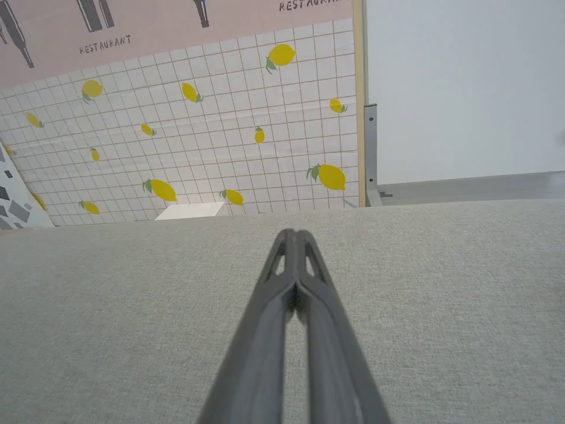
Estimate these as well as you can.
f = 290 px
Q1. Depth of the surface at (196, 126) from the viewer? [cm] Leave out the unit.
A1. 89.0

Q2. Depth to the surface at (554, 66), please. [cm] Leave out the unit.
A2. 81.1

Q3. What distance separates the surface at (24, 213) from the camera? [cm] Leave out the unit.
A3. 121.6

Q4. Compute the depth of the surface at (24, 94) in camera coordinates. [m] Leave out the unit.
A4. 0.930

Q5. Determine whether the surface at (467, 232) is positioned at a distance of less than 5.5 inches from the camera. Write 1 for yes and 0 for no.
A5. 0

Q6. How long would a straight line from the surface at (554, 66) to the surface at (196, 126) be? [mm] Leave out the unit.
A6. 1085

